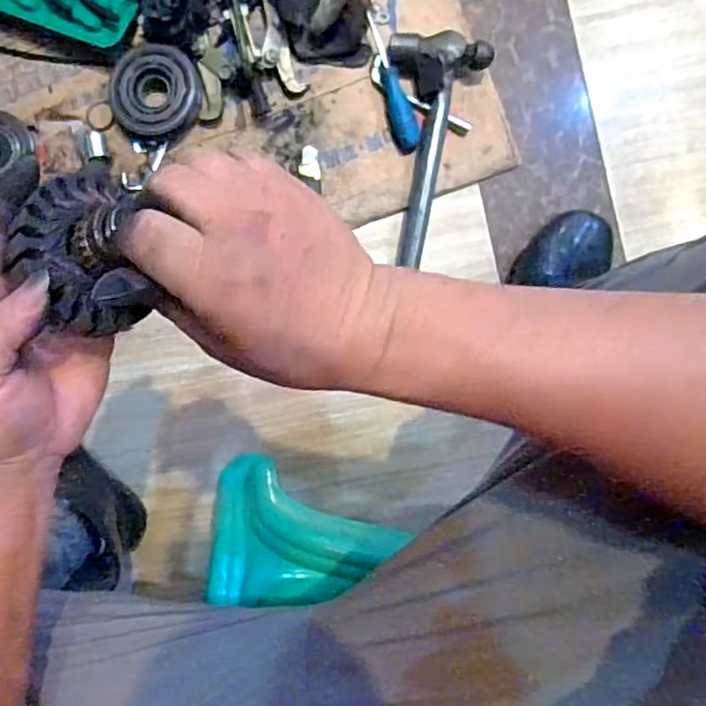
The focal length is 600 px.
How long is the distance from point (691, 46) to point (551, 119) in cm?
20.8

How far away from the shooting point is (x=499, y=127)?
2.566 ft

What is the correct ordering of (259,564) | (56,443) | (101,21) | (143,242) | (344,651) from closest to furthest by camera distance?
(143,242), (56,443), (344,651), (259,564), (101,21)

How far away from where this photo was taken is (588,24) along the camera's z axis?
2.614ft

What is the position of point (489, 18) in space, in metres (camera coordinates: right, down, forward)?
(0.163, -0.428, 0.790)

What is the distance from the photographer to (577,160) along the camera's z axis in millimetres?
802

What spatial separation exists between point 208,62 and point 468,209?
371 mm

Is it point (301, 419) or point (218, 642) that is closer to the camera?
point (218, 642)

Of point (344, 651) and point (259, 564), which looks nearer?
point (344, 651)

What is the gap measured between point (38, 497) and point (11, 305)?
0.111m

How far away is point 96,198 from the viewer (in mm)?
278

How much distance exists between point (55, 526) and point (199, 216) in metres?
0.478

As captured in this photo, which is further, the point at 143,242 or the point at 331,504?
the point at 331,504

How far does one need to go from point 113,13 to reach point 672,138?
2.354 feet

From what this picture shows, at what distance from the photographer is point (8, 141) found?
2.287ft

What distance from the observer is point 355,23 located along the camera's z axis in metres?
0.733

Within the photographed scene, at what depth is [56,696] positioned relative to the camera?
35.9 centimetres

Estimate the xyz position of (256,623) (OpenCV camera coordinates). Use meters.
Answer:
(-0.069, 0.180, 0.414)

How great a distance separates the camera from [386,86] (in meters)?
0.746

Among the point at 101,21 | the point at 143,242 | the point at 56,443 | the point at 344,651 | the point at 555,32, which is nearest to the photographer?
the point at 143,242

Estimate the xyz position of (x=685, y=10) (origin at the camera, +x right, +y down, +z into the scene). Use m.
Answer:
(0.402, -0.433, 0.828)

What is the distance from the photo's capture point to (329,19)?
0.700m

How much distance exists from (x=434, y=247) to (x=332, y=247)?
1.835 feet
